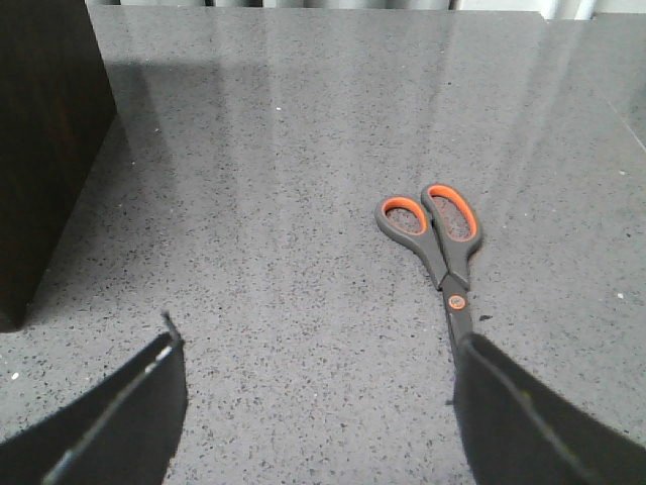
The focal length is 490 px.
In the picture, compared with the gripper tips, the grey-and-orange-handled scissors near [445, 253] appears higher.
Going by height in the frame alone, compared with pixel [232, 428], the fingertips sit higher.
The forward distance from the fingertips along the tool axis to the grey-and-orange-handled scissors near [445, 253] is 230mm.
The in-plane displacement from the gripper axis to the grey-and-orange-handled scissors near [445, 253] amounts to 89mm to the right and 69mm down.
